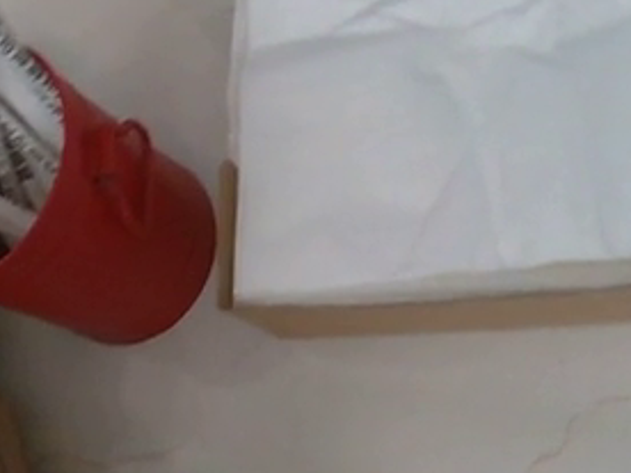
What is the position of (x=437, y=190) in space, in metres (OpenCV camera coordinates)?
(0.040, -0.015, 0.322)

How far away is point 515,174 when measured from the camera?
0.315 metres

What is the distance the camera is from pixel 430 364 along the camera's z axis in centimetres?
35.1

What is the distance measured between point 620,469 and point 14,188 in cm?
24.7

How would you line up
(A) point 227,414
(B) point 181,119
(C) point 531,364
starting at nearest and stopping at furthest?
(C) point 531,364 → (A) point 227,414 → (B) point 181,119

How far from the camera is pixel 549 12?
32.8cm

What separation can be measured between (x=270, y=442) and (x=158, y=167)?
12.0 centimetres

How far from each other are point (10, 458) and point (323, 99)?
0.619 feet

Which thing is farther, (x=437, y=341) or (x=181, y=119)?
(x=181, y=119)

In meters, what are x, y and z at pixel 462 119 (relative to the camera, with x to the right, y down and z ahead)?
(0.049, -0.039, 0.328)

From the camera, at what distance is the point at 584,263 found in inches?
11.64

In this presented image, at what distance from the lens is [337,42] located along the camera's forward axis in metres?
0.355

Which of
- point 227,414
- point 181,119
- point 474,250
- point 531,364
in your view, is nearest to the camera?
point 474,250

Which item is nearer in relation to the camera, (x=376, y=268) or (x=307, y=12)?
(x=376, y=268)

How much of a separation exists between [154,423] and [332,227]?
12.7 cm

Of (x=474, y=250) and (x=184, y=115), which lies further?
(x=184, y=115)

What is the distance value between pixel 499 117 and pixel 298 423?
0.453 ft

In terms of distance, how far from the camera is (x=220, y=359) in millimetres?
383

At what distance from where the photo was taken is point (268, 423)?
367 mm

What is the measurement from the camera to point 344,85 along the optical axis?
347mm

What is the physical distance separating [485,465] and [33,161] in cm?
20.7

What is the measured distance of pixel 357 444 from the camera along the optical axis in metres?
0.351

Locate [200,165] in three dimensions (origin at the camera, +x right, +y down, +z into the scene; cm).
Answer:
(-5.4, -3.2, 42.0)
